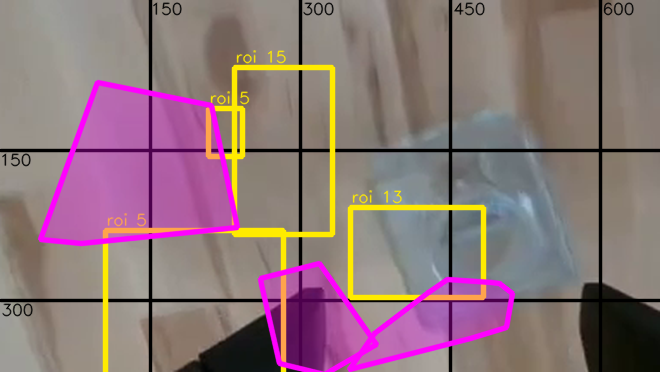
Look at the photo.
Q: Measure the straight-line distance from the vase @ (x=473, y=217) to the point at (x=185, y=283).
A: Taking depth into account, the vase @ (x=473, y=217) and the point at (x=185, y=283) are 12.7 cm apart.
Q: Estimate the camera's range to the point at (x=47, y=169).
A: From the viewpoint of this photo, the point at (x=47, y=169) is 24.6 cm away.
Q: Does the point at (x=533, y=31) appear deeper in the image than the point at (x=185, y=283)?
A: no
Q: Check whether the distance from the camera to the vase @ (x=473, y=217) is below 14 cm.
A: no
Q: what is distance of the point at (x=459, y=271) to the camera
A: In this image, the depth of the point at (x=459, y=271) is roughly 23.6 cm.
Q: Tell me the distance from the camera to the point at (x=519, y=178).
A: From the look of it, the point at (x=519, y=178) is 22.6 cm from the camera.
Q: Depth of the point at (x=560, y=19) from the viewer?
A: The distance from the camera to the point at (x=560, y=19) is 21.3 cm.
